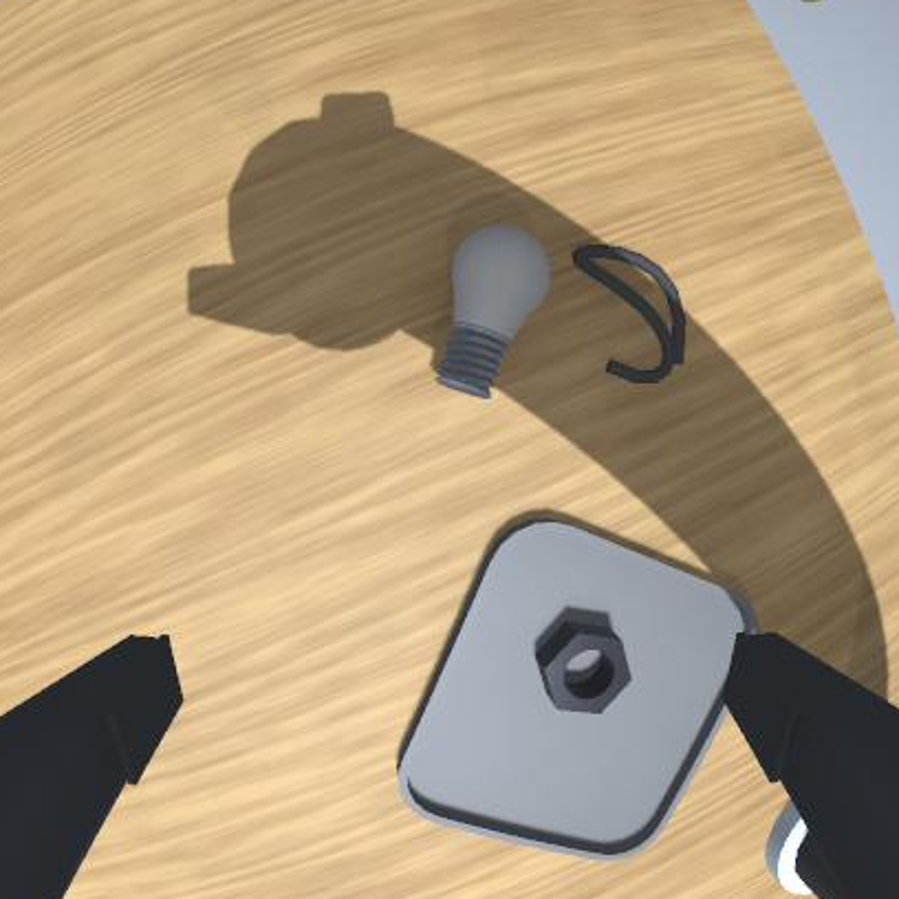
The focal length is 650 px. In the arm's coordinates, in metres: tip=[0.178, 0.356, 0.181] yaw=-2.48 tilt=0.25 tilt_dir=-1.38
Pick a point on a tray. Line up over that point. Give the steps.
Tray: at (543, 756)
Where the gripper would land: (399, 504)
Error right in the image ≈ 0.070 m
Error up in the image ≈ -0.132 m
Image right, in the arm's axes = (cos(yaw), sin(yaw)) = (cos(-2.48), sin(-2.48)) = (-0.789, -0.614)
Image up, in the arm's axes = (-sin(yaw), cos(yaw)) = (0.614, -0.789)
Move = error right × image right + error up × image up = 0.070 × (-0.789, -0.614) + (-0.132) × (0.614, -0.789) = (-0.136, 0.061) m
Target = tip + move = (0.178, 0.356) + (-0.136, 0.061) = (0.042, 0.417) m
Distance to move = √((-0.136)² + 0.061²) = 0.149 m
Lined up already (within 0.02 m)? 0.149 ≥ 0.02, so no
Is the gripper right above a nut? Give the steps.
Nut: at (593, 686)
Where the gripper would land: (399, 504)
Error right in the image ≈ 0.091 m
Error up in the image ≈ -0.090 m
Image right, in the arm's axes = (cos(yaw), sin(yaw)) = (cos(-2.48), sin(-2.48)) = (-0.789, -0.614)
Image up, in the arm's axes = (-sin(yaw), cos(yaw)) = (0.614, -0.789)
Move = error right × image right + error up × image up = 0.091 × (-0.789, -0.614) + (-0.090) × (0.614, -0.789) = (-0.127, 0.015) m
Target = tip + move = (0.178, 0.356) + (-0.127, 0.015) = (0.051, 0.371) m
Distance to move = √((-0.127)² + 0.015²) = 0.128 m
Lined up (within 0.02 m)? 0.128 ≥ 0.02, so no
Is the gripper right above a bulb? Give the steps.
Bulb: at (490, 302)
Where the gripper would land: (399, 504)
Error right in the image ≈ 0.036 m
Error up in the image ≈ 0.085 m
Image right, in the arm's axes = (cos(yaw), sin(yaw)) = (cos(-2.48), sin(-2.48)) = (-0.789, -0.614)
Image up, in the arm's axes = (-sin(yaw), cos(yaw)) = (0.614, -0.789)
Move = error right × image right + error up × image up = 0.036 × (-0.789, -0.614) + 0.085 × (0.614, -0.789) = (0.024, -0.089) m
Target = tip + move = (0.178, 0.356) + (0.024, -0.089) = (0.202, 0.267) m
Distance to move = √(0.024² + (-0.089)²) = 0.092 m
Lined up (within 0.02 m)? 0.092 ≥ 0.02, so no
